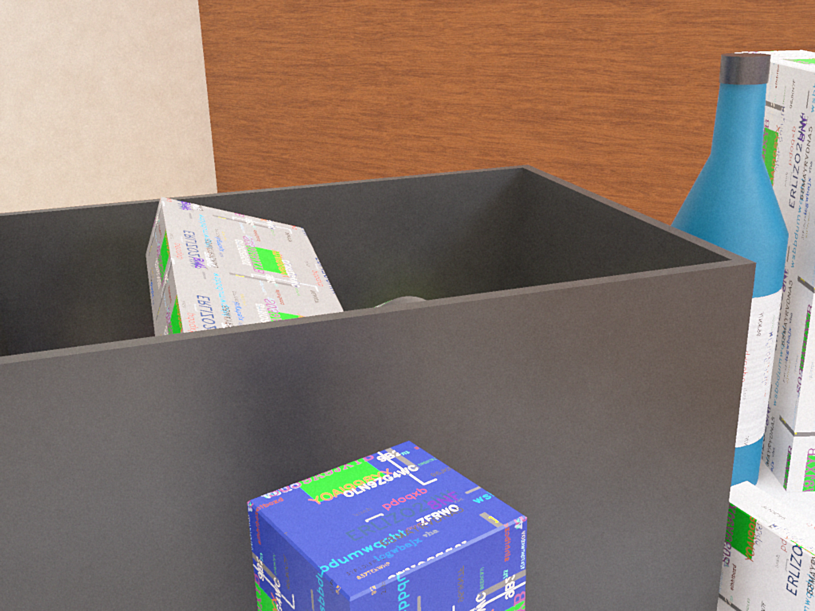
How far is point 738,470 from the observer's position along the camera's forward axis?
630mm

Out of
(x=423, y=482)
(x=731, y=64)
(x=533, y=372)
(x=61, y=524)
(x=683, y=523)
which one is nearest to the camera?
(x=423, y=482)

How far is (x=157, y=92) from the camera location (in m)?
4.376

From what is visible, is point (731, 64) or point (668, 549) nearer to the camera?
point (668, 549)

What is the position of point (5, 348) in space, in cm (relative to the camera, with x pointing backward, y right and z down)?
(-57.4, -25.8, 2.8)

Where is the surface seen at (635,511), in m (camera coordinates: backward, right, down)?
(-0.458, 0.117, 0.106)

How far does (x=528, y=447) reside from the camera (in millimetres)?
424

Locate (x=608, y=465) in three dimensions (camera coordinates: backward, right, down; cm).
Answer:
(-44.2, 9.9, 7.9)

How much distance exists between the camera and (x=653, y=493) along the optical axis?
1.501ft

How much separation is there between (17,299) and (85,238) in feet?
0.193

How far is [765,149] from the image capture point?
2.167 ft

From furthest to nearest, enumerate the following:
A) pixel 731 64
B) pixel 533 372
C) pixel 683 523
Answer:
1. pixel 731 64
2. pixel 683 523
3. pixel 533 372

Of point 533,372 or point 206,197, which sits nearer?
point 533,372

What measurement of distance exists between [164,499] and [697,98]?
3143 millimetres

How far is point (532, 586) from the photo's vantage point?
0.453 meters

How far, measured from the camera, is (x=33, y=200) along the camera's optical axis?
393.5 cm

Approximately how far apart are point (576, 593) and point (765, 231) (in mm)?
266

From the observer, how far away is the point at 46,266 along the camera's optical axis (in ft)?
1.887

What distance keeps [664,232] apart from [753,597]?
213 mm

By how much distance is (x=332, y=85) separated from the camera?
4136 mm

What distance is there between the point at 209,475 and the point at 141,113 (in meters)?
4.237

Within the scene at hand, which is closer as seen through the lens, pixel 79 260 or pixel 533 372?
pixel 533 372

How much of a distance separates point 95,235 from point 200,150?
13.923ft
